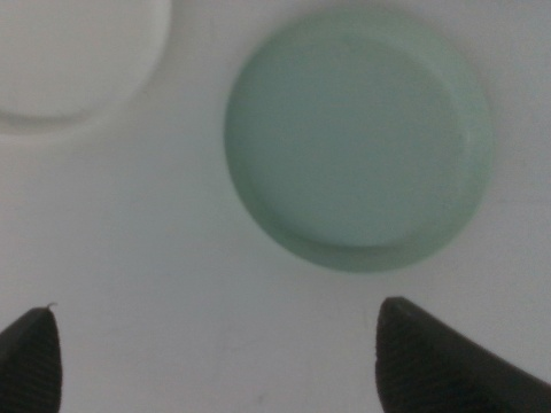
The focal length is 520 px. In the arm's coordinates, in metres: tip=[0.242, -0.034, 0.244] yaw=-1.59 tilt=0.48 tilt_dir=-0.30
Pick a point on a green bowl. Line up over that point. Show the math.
Green bowl: pixel (357, 137)
Spot straight below the gripper: (163, 289)
Offset right in the image: about 0.139 m
Offset up in the image: about 0.102 m
Image right, in the arm's axes = (cos(yaw), sin(yaw)) = (cos(-1.59), sin(-1.59)) = (-0.019, -1.000)
Image up, in the arm's axes = (-sin(yaw), cos(yaw)) = (1.000, -0.019)
Move = offset right * image right + offset up * image up = 0.139 * (-0.019, -1.000) + 0.102 * (1.000, -0.019) = (0.099, -0.141) m
New position = tip + move = (0.242, -0.034) + (0.099, -0.141) = (0.341, -0.175) m
Distance to move = sqrt(0.099^2 + (-0.141)^2) = 0.172 m
Already lined up (within 0.02 m)? 0.172 >= 0.02, so no
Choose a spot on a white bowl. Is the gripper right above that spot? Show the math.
White bowl: pixel (23, 57)
Spot straight below the gripper: (163, 289)
Offset right in the image: about -0.091 m
Offset up in the image: about 0.159 m
Image right, in the arm's axes = (cos(yaw), sin(yaw)) = (cos(-1.59), sin(-1.59)) = (-0.019, -1.000)
Image up, in the arm's axes = (-sin(yaw), cos(yaw)) = (1.000, -0.019)
Move = offset right * image right + offset up * image up = -0.091 * (-0.019, -1.000) + 0.159 * (1.000, -0.019) = (0.161, 0.088) m
New position = tip + move = (0.242, -0.034) + (0.161, 0.088) = (0.403, 0.054) m
Distance to move = sqrt(0.161^2 + 0.088^2) = 0.183 m
Lined up (within 0.02 m)? 0.183 >= 0.02, so no
